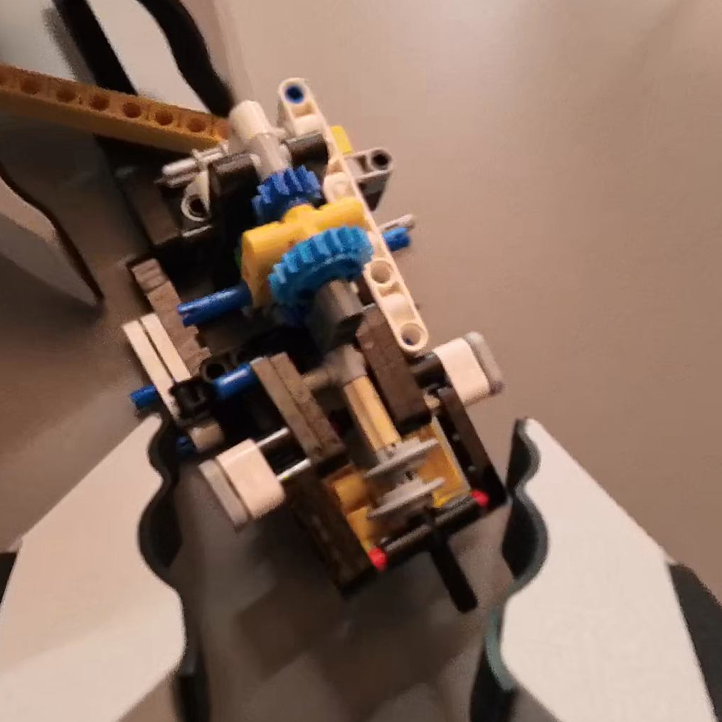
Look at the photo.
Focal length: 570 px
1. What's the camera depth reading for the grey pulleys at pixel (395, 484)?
About 121 mm
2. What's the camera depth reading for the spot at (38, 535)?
About 86 mm
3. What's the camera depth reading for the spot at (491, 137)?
About 210 mm
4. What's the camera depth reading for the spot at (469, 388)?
About 132 mm
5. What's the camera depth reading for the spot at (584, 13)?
About 239 mm
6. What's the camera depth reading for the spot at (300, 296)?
About 120 mm
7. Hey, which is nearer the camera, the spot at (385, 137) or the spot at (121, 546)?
The spot at (121, 546)
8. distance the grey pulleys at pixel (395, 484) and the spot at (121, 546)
About 58 mm
